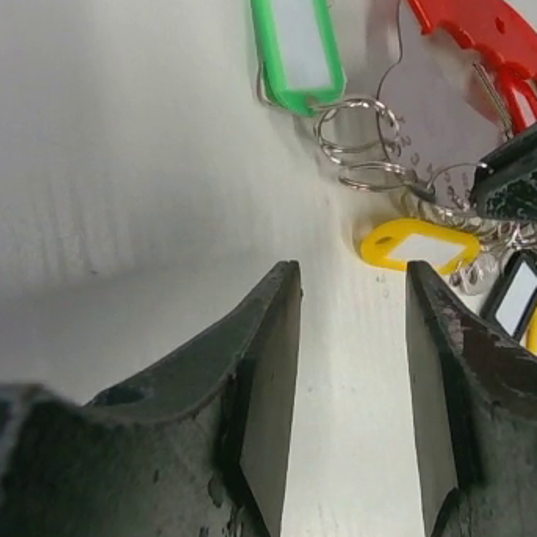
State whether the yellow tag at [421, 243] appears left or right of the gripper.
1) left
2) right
2)
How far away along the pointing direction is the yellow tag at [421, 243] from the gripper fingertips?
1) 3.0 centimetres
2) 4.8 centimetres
1)
